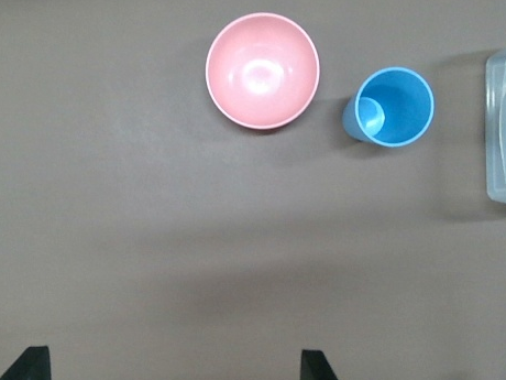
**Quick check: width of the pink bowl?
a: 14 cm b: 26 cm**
a: 14 cm

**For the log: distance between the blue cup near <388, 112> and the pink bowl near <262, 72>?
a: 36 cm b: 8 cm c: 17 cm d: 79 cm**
c: 17 cm

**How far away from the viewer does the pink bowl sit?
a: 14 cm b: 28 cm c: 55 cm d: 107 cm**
c: 55 cm

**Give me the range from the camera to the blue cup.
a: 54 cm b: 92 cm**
a: 54 cm

